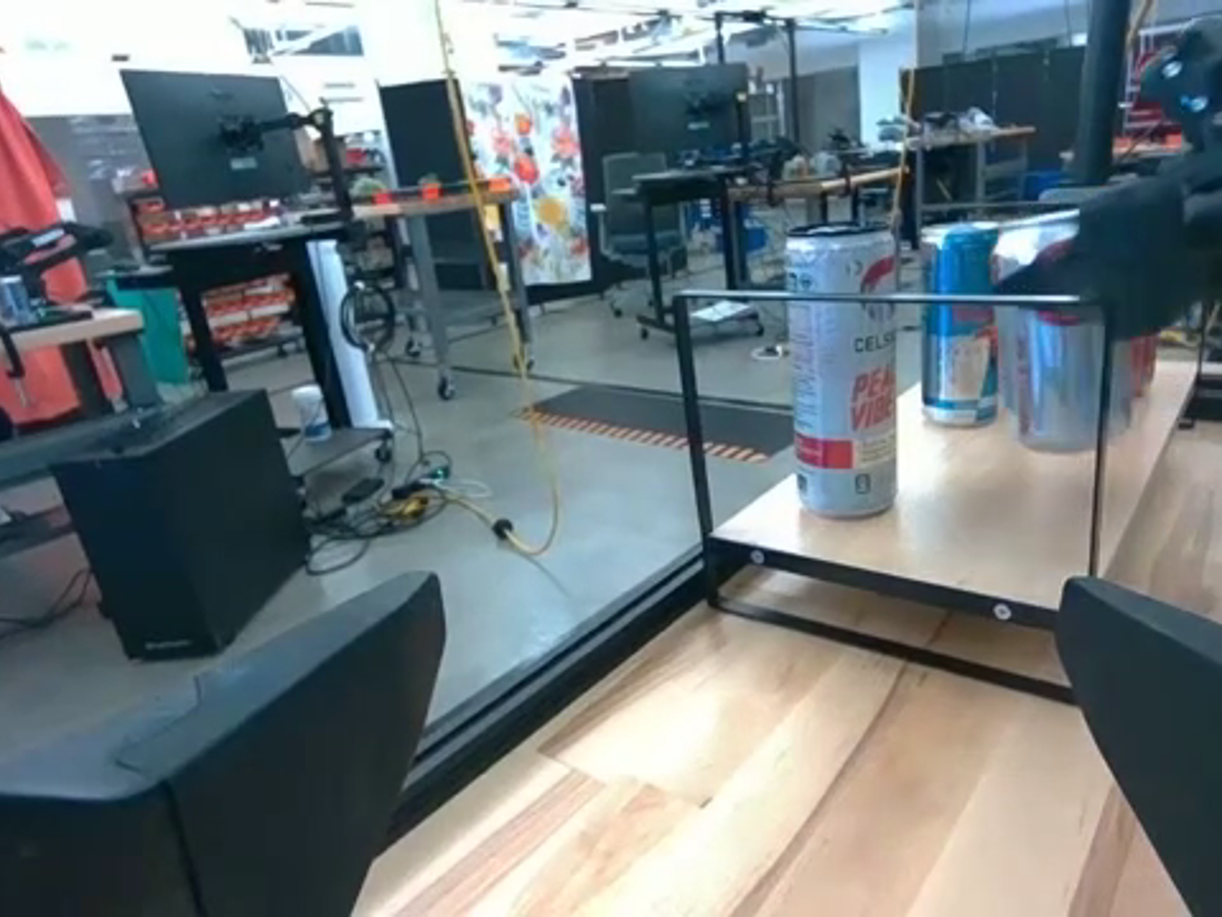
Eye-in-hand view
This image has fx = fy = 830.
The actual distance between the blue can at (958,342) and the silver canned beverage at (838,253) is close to 18.2 centimeters.
